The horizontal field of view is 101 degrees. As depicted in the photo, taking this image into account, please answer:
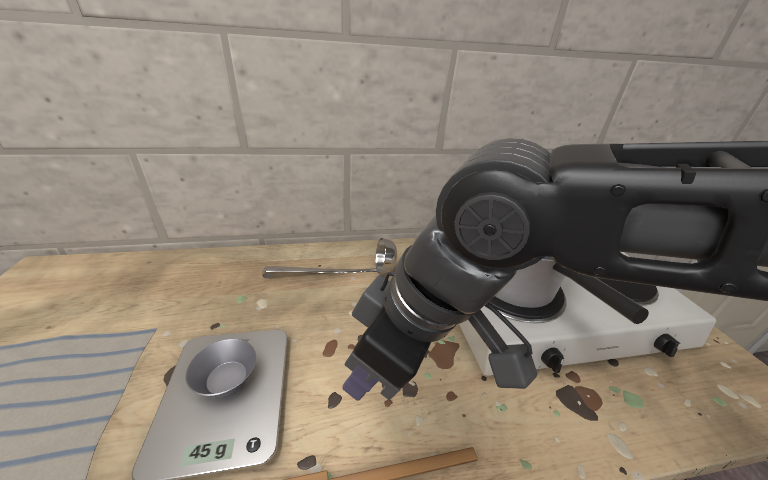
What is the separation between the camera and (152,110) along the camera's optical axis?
62.5cm

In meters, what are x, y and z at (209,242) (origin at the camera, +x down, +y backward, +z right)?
(0.006, -0.802, -0.444)

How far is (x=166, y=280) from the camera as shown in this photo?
69.3 centimetres

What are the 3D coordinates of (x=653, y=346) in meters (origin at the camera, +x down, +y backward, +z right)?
(0.196, -0.580, 0.495)

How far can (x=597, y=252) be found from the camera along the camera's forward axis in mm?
154

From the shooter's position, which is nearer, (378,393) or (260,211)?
(378,393)

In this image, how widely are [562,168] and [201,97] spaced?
70.1 cm

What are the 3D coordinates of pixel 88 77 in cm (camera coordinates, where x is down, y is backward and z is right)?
(-29.8, -57.9, -54.2)

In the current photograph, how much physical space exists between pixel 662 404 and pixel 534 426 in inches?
9.20

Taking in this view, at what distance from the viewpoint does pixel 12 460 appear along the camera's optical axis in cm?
40.0

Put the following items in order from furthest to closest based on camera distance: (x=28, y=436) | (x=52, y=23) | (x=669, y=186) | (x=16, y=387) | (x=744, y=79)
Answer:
(x=744, y=79) → (x=52, y=23) → (x=16, y=387) → (x=28, y=436) → (x=669, y=186)

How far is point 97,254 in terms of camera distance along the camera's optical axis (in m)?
0.76

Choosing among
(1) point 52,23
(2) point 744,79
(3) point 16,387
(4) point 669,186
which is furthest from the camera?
(2) point 744,79

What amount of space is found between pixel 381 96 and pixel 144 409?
695mm

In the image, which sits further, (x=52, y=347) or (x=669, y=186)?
(x=52, y=347)

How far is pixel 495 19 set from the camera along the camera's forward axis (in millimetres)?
644

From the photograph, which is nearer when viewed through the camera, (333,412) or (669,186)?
(669,186)

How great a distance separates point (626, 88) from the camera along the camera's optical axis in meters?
0.78

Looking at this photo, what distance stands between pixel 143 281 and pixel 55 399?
10.51 inches

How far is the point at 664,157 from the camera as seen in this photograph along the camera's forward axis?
16.8 centimetres

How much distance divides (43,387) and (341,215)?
0.61 metres

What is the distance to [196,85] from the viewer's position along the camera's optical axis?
2.019ft

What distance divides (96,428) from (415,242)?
1.778ft
